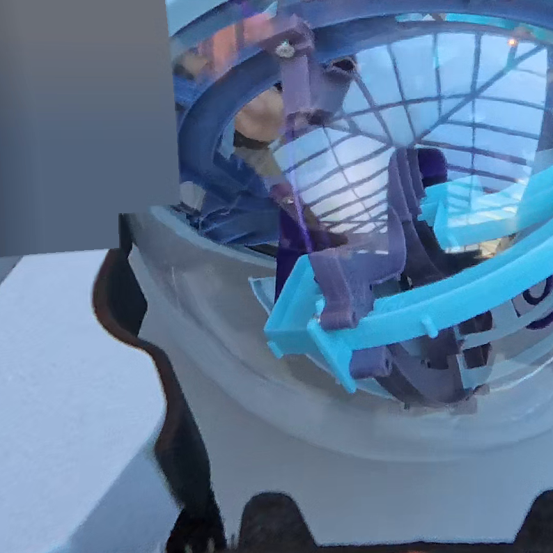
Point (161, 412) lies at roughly 7.9 cm from the camera.
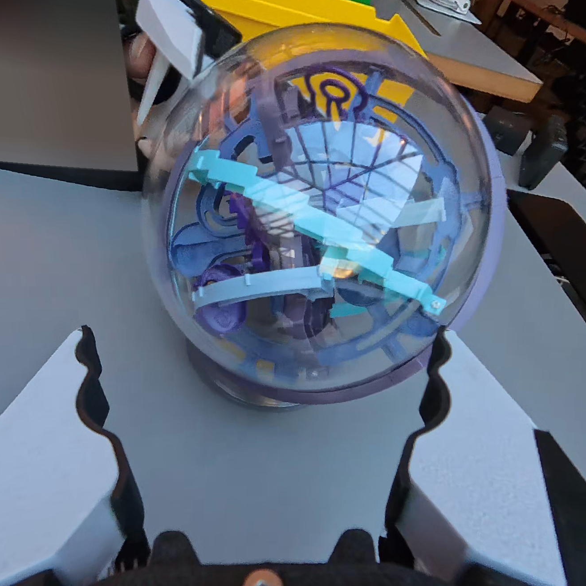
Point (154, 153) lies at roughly 15.9 cm from the camera.
